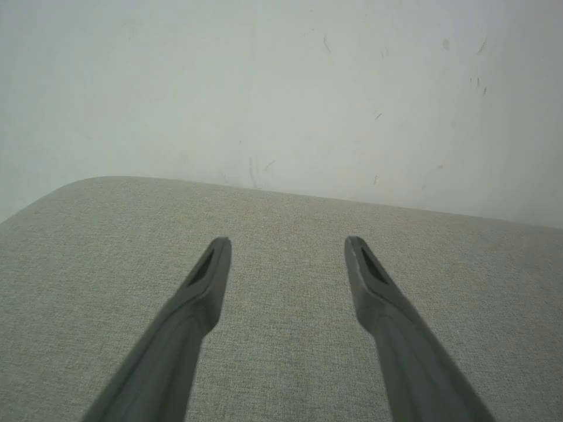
Does the spot at column 267, row 71 or the spot at column 113, row 145 sit farther from the camera?
I think the spot at column 113, row 145.
camera to the spot at column 46, row 65 distance pls
About 59 centimetres.
If I'm looking through this camera, how far away is the spot at column 438, row 48?
Roughly 49 centimetres from the viewpoint.
Compared with the spot at column 27, row 152, is the spot at column 23, row 367 farther from the camera?
No
Along the viewing direction, how far away is the spot at column 326, row 333?
Roughly 23 centimetres from the viewpoint.
How far does the spot at column 27, row 152 sit from the spot at column 23, row 367?
approx 68 centimetres
